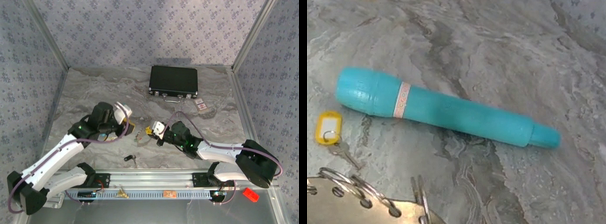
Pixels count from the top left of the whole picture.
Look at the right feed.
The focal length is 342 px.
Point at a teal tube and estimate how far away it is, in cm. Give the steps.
Position in the image: (436, 106)
Edges: (336, 84), (560, 137)
Apparent size = sqrt((560 - 336)^2 + (137 - 84)^2) = 230 px
True size ≈ 23.2 cm
Depth = focal length * true size / apparent size = 342 * 23.2 / 230 = 34.5 cm
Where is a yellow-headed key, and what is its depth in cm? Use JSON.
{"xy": [329, 130], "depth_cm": 32.1}
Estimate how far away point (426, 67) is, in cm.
44.7
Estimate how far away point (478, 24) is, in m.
0.58
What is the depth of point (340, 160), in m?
0.30
